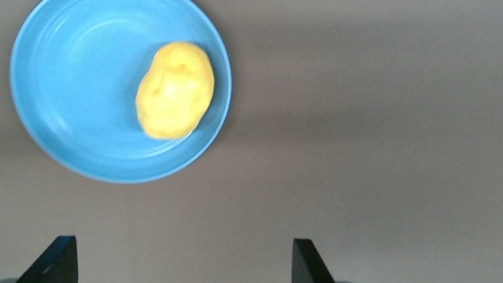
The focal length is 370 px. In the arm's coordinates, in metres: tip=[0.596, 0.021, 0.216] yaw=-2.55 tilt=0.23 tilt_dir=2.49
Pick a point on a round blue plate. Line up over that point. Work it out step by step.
Round blue plate: at (86, 47)
Where the gripper would land: (182, 116)
Error right in the picture ≈ -0.087 m
Error up in the picture ≈ 0.056 m
Picture right, in the arm's axes = (cos(yaw), sin(yaw)) = (cos(-2.55), sin(-2.55)) = (-0.830, -0.558)
Picture up, in the arm's axes = (-sin(yaw), cos(yaw)) = (0.558, -0.830)
Move = error right × picture right + error up × picture up = -0.087 × (-0.830, -0.558) + 0.056 × (0.558, -0.830) = (0.103, 0.002) m
New position = tip + move = (0.596, 0.021) + (0.103, 0.002) = (0.699, 0.023) m
Length of the move = √(0.103² + 0.002²) = 0.103 m
Lined up before moving (within 0.02 m)? 0.103 ≥ 0.02, so no
